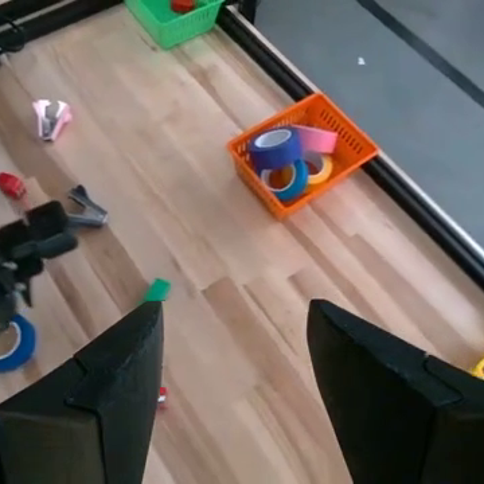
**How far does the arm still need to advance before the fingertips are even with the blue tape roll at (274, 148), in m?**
0.405 m

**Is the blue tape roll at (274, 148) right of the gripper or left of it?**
right

